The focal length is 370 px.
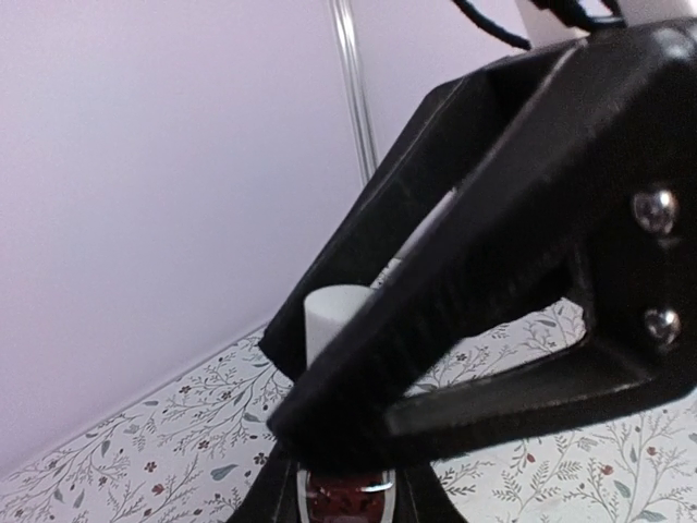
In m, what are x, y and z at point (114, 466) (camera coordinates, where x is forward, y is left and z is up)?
(0.351, 0.287, -0.262)

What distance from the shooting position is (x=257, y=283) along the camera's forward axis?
2.119 feet

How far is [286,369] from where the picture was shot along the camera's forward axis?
0.082 metres

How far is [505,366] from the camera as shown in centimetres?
42.1

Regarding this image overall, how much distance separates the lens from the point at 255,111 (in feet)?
1.952

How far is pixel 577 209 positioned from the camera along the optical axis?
3.6 cm

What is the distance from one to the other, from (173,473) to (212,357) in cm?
25.0

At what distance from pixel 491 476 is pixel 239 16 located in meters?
0.739

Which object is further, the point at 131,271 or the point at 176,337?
the point at 176,337

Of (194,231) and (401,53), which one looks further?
(401,53)

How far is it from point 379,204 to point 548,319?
1.681ft

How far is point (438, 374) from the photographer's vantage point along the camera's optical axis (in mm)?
439

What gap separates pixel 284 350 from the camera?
0.263 ft

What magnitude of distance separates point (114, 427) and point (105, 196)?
0.326 meters

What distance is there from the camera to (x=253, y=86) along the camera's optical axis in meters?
0.582

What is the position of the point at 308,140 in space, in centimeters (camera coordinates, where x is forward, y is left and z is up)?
(68.8, 6.9, 22.4)

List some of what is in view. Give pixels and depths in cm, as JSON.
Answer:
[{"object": "dark-red bottle", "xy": [346, 494], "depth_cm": 6.4}]

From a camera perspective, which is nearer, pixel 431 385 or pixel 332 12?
pixel 431 385
